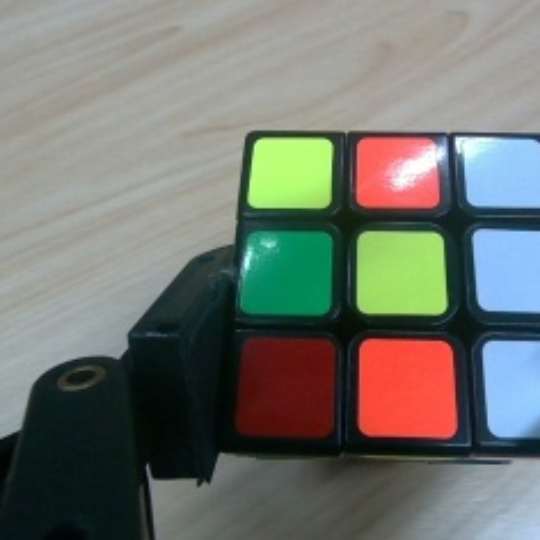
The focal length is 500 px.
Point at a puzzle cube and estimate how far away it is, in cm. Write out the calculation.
Position in the image: (408, 294)
Opposite edges: (406, 133), (406, 456)
Span in the image = 456 - 133 = 323 px
Real span ≈ 6.1 cm
Depth = focal length * real span / span in the image = 500 * 6.1 / 323 = 9.4 cm
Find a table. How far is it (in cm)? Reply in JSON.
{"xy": [33, 163], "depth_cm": 18.9}
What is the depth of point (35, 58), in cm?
21.2
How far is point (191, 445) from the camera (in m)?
0.074
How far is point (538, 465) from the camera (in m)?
0.147
